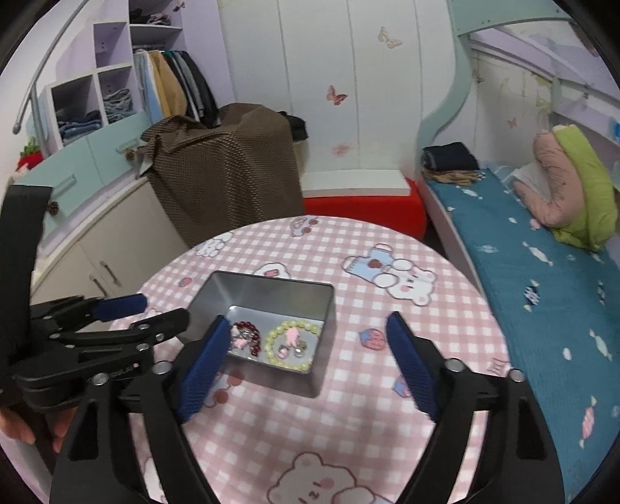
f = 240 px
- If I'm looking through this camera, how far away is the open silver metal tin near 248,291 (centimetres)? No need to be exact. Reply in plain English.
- Maybe 27 centimetres.
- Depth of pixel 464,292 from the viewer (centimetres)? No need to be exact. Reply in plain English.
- That's 27 centimetres.
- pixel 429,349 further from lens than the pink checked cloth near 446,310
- no
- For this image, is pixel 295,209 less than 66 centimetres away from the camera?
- no
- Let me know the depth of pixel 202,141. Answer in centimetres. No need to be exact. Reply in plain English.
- 74 centimetres from the camera.
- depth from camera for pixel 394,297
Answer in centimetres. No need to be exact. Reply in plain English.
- 29 centimetres.
